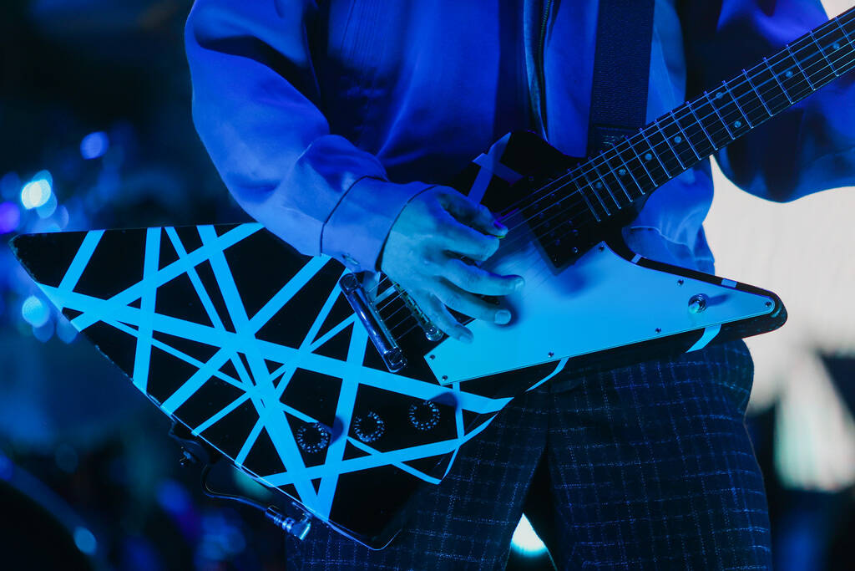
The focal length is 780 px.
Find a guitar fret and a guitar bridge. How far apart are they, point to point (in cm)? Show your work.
Guitar fret: at (625, 174), depth ≈ 66.5 cm
Guitar bridge: at (372, 323), depth ≈ 65.8 cm
Difference in the image plane ≈ 25.0 cm
Depth difference = 66.5 - 65.8 = 0.7 cm
Total distance = sqrt(difference in the image plane^2 + depth difference^2) = sqrt(25.0^2 + 0.7^2) = 25.0 cm
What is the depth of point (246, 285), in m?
0.698
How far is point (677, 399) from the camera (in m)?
0.703
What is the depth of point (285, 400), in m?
0.673
